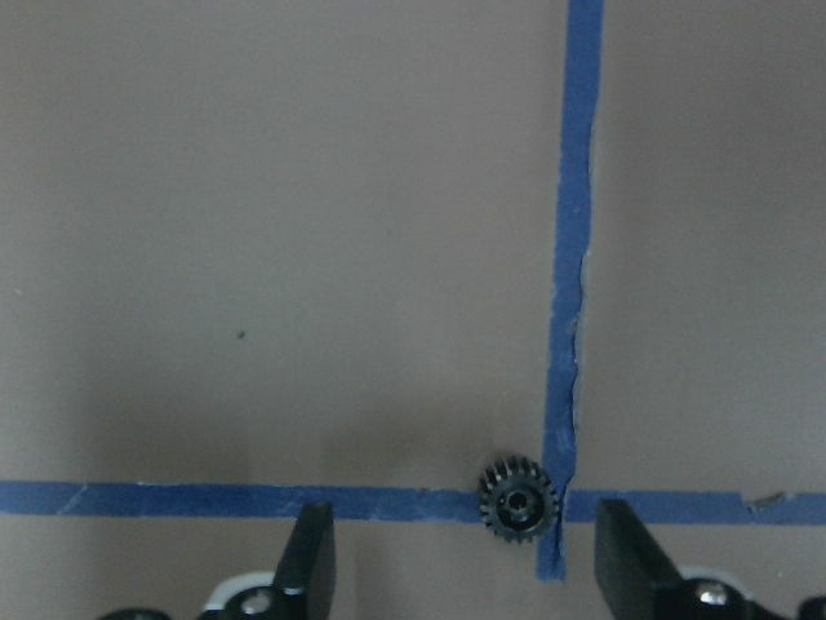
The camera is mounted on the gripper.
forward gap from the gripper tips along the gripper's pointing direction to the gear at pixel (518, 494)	0.4 in
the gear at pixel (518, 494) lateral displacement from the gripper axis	0.6 in to the right
